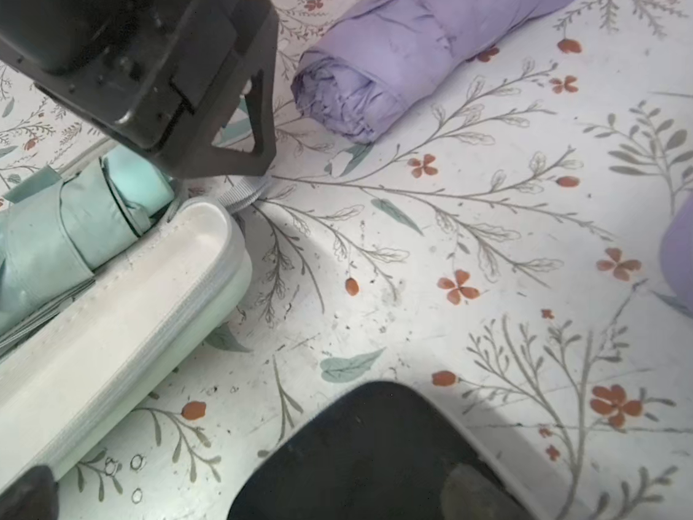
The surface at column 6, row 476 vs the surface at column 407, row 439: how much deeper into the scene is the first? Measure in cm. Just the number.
2.1
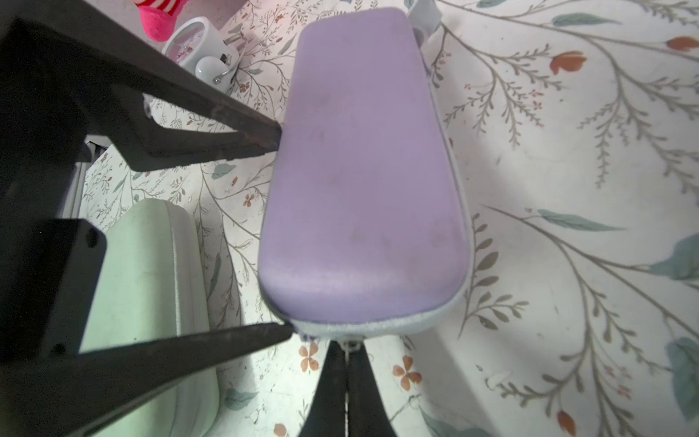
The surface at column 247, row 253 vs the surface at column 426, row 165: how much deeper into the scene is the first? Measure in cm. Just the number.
9.5
